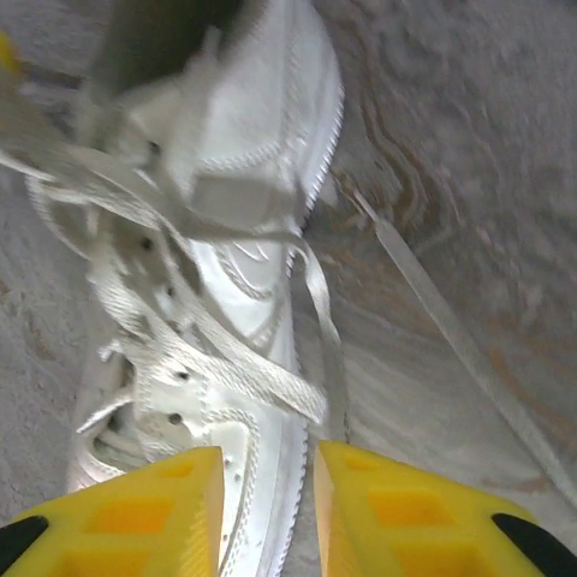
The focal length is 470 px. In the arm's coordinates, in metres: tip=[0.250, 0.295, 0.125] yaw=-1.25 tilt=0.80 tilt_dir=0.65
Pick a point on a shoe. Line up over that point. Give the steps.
Shoe: at (212, 96)
Where the gripper would land: (353, 449)
Error right in the picture ≈ -0.015 m
Error up in the picture ≈ 0.094 m
Picture right, in the arm's axes = (cos(yaw), sin(yaw)) = (cos(-1.25), sin(-1.25)) = (0.315, -0.949)
Picture up, in the arm's axes = (-sin(yaw), cos(yaw)) = (0.949, 0.315)
Move = error right · picture right + error up · picture up = -0.015 · (0.315, -0.949) + 0.094 · (0.949, 0.315) = (0.084, 0.044) m
Goal = tip + move = (0.250, 0.295) + (0.084, 0.044) = (0.334, 0.339) m
Length of the move = √(0.084² + 0.044²) = 0.095 m
Already lined up (within 0.02 m)? 0.095 ≥ 0.02, so no
